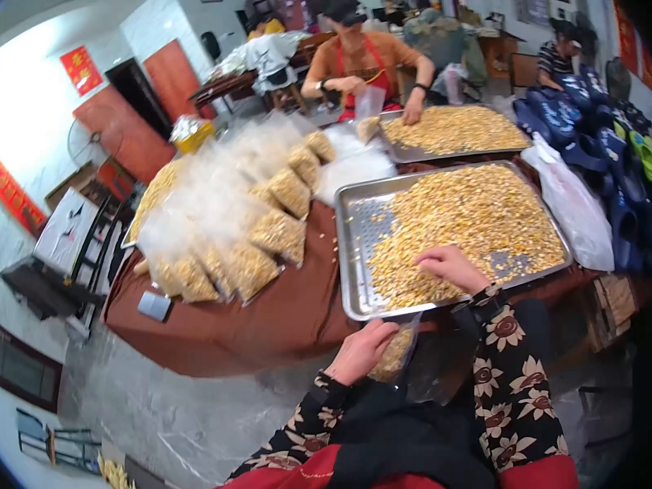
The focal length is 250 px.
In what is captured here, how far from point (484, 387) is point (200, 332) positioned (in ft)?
2.14

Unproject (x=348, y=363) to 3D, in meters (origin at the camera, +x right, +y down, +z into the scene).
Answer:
(0.038, 0.186, 0.362)

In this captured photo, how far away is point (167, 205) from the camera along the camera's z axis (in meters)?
0.65

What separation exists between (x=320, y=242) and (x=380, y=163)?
0.37 metres

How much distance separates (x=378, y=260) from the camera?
57.6 cm

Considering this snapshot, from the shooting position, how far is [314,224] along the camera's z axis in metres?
0.71

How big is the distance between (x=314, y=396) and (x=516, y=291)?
0.47 meters

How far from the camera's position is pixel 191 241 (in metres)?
0.62

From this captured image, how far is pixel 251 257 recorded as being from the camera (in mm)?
594

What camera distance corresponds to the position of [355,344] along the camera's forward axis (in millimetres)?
375

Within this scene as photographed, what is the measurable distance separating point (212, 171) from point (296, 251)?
38.6cm

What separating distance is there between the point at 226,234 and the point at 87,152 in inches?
114.34

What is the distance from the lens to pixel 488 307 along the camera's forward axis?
1.080ft

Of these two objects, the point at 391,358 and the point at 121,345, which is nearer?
the point at 391,358

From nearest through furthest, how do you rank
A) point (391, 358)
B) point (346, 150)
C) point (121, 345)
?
1. point (391, 358)
2. point (346, 150)
3. point (121, 345)

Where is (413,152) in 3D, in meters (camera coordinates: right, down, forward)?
(0.306, -0.313, 0.792)

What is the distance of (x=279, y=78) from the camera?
2.41m

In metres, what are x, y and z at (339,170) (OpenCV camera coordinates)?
(0.050, -0.255, 0.841)

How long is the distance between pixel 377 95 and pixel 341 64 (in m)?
0.33

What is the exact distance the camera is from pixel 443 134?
0.82m

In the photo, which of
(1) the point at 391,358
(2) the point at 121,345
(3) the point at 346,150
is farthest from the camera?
(2) the point at 121,345

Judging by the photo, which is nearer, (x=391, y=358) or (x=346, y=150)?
(x=391, y=358)
